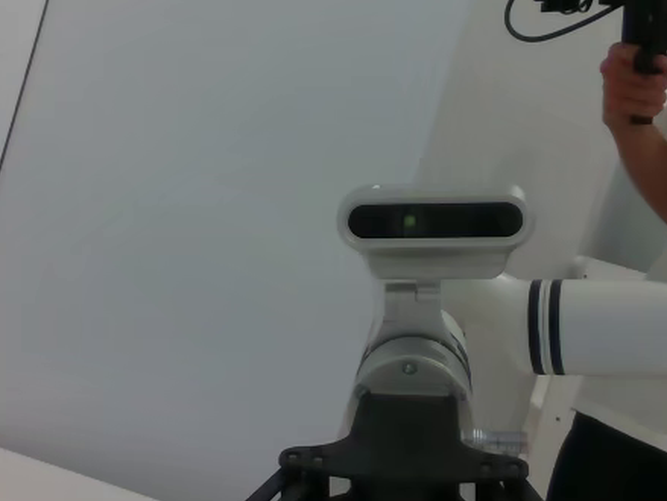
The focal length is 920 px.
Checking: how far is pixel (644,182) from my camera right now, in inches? 43.1 inches
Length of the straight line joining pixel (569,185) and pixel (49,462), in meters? 1.238 meters
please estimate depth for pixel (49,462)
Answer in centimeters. 85.3 centimeters
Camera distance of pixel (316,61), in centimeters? 86.0 centimeters
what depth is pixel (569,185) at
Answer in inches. 71.3 inches
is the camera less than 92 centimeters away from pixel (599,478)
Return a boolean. false
